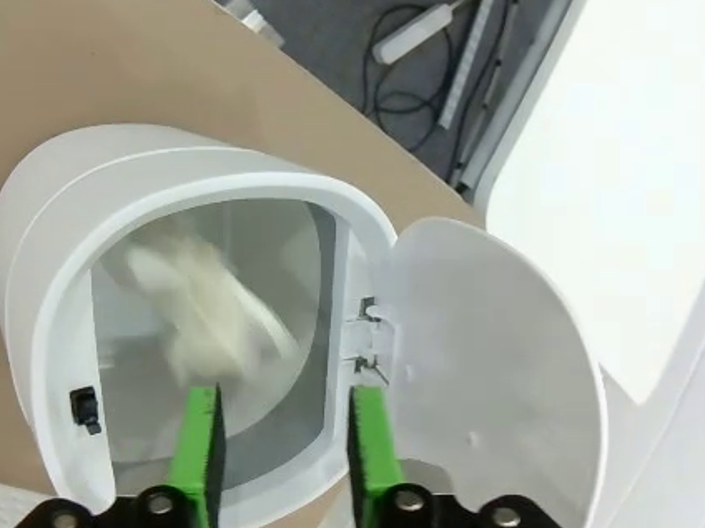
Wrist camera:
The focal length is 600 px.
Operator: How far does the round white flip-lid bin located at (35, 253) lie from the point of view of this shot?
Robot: about 0.15 metres
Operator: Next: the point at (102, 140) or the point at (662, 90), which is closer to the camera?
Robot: the point at (102, 140)
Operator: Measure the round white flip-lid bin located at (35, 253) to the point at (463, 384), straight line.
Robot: about 0.13 metres
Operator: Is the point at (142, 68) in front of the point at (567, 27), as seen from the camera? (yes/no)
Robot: yes
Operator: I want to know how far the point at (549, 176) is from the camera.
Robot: about 0.50 metres
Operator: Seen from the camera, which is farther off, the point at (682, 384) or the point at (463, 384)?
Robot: the point at (682, 384)
